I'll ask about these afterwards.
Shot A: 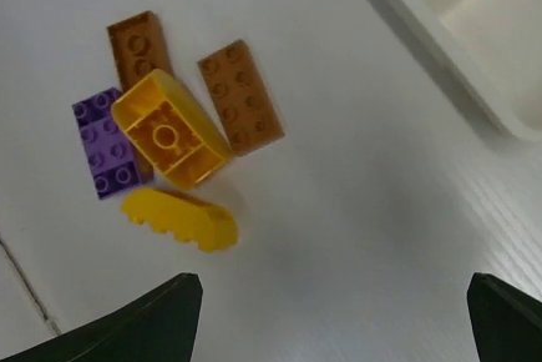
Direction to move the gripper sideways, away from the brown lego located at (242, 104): right.
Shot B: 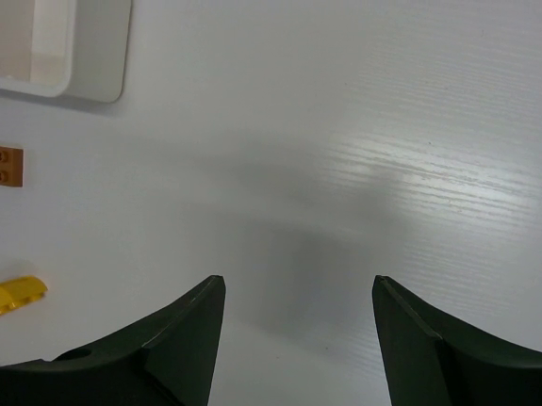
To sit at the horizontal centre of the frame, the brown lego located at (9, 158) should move right.
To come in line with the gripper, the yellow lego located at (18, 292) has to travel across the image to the right.
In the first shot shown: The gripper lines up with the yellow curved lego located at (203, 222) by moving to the left.
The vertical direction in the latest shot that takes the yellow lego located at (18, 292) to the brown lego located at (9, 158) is up.
